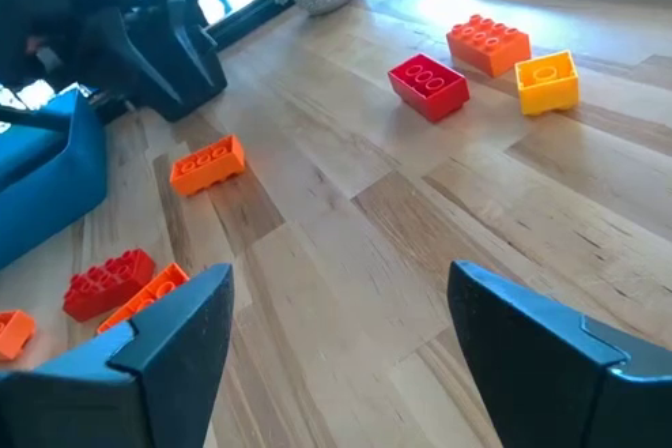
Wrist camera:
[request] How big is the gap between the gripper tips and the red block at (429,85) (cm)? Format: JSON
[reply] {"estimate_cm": 25.2}
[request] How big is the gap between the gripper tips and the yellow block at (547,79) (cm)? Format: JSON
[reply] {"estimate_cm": 23.4}
